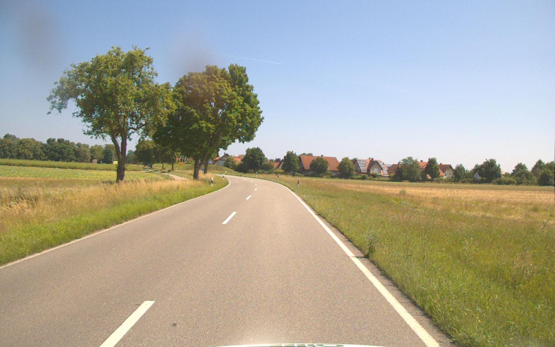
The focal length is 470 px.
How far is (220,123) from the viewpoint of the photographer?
46.7 m

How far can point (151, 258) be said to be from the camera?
27.0ft

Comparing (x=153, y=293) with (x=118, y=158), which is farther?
(x=118, y=158)

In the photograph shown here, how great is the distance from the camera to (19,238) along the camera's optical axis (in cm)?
886

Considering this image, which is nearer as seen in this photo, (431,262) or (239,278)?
(239,278)

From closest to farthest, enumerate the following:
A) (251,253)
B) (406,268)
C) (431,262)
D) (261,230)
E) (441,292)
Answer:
(441,292)
(406,268)
(431,262)
(251,253)
(261,230)

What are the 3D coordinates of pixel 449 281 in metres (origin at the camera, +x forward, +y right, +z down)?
(5.29, 1.90, 1.20)

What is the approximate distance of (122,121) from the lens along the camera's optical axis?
23.8 m

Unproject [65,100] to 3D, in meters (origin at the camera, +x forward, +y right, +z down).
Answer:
(24.27, -11.28, -3.46)

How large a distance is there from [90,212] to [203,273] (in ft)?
26.8

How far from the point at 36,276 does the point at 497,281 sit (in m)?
6.54

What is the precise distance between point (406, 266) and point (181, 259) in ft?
12.4

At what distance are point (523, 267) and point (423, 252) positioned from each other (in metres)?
1.63

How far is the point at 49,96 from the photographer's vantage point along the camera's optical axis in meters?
24.1

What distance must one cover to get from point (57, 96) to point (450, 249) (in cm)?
2172

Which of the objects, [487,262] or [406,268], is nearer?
[406,268]

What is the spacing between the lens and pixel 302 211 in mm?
18010

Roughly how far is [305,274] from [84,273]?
3287 millimetres

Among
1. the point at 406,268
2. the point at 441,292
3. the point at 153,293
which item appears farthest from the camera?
the point at 406,268

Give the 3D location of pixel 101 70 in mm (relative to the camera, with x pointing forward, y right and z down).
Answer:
(23373, -9066, -4795)

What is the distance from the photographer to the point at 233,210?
18.1 meters

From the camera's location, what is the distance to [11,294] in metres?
5.85

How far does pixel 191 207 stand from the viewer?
19748 mm
